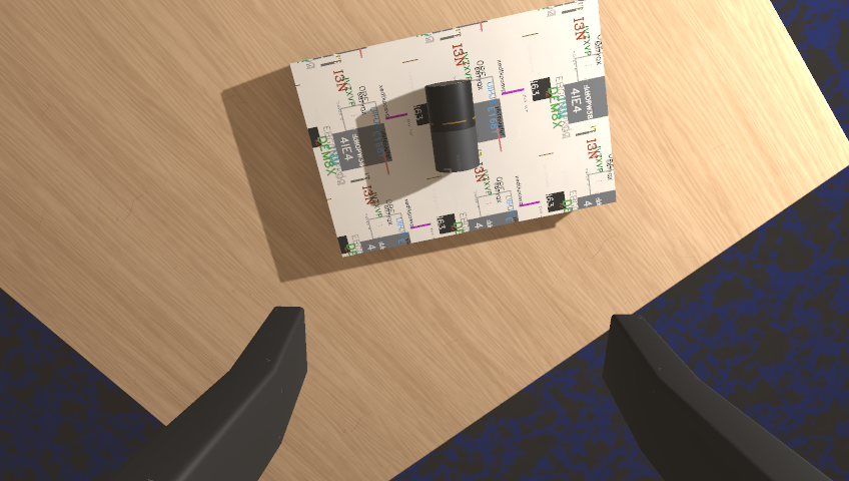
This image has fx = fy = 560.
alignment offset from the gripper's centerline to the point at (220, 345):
8 inches to the left; 7 inches down
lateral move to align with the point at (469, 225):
1 inch to the right
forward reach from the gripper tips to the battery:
10 inches
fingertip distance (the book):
12 inches
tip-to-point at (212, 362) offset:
8 inches to the left; 8 inches down; 13 inches forward
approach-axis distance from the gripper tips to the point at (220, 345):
13 inches
